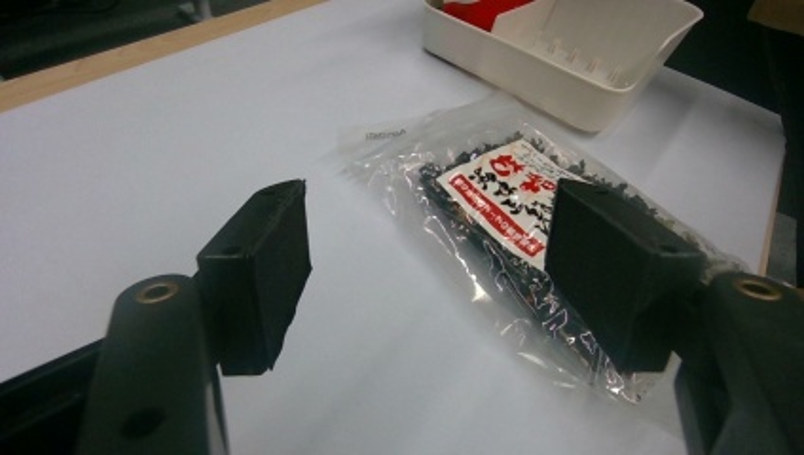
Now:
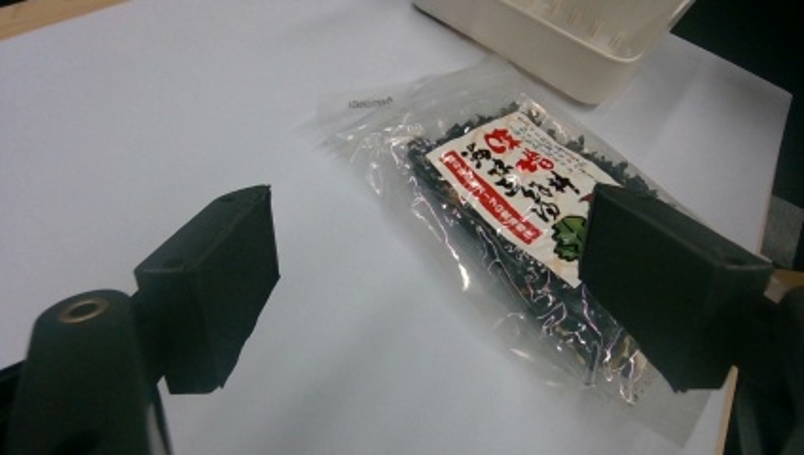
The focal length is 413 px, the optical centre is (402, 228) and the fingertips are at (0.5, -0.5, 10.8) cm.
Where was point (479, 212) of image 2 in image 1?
[486, 229]
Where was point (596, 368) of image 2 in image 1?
[598, 370]
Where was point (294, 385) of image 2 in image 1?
[321, 386]
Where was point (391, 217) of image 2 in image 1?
[405, 234]
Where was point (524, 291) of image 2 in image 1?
[529, 298]
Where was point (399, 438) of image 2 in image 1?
[415, 434]
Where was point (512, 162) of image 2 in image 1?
[516, 183]
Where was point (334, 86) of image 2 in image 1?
[352, 119]
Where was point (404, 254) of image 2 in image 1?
[418, 267]
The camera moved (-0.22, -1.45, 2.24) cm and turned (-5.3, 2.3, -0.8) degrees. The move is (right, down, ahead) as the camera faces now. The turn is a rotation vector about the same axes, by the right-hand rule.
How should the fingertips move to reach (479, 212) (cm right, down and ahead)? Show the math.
Match in image 1: (486, 229)
Lens distortion: small
With the camera's turn undone = (486, 229) rotated by (5.3, -2.3, 0.8) degrees = (469, 192)
Disparity in y = 192 − 212 = -20 px
Pixels from centre = 192 − 228 = -36 px
Depth = (focal length × move down − pixels from centre × move ahead) ÷ disparity = (413 × (-1.45) − (-36) × 2.24) ÷ (-20) = (-598.85 − (-80.64)) ÷ (-20) = -518.21 ÷ (-20) = 25.9 cm
Right of the camera = (x − centre x) × depth ÷ focal length = (479 − 402) × 25.9 ÷ 413 = 4.8 cm
Down from the camera = (y − centre y) × depth ÷ focal length = (212 − 228) × 25.9 ÷ 413 = -1.0 cm
Offset = (right, down, depth) − fingertips = (4.8, -1.0, 25.9) − (0.5, -0.5, 10.8) = (4.3, -0.5, 15.1) cm
Between the fingers? no
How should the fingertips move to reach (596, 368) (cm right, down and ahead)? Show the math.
Match in image 1: (598, 370)
Lens distortion: small
With the camera's turn undone = (598, 370) rotated by (5.3, -2.3, 0.8) degrees = (572, 329)
Disparity in y = 329 − 368 = -39 px
Pixels from centre = 329 − 228 = 101 px
Depth = (focal length × move down − pixels from centre × move ahead) ÷ disparity = (413 × (-1.45) − 101 × 2.24) ÷ (-39) = (-598.85 − 226.24) ÷ (-39) = -825.09 ÷ (-39) = 21.2 cm
Right of the camera ≈ 10.1 cm
Down from the camera ≈ 7.3 cm
Offset = (right, down, depth) − fingertips = (10.1, 7.3, 21.2) − (0.5, -0.5, 10.8) = (9.6, 7.8, 10.4) cm
Between the fingers? no
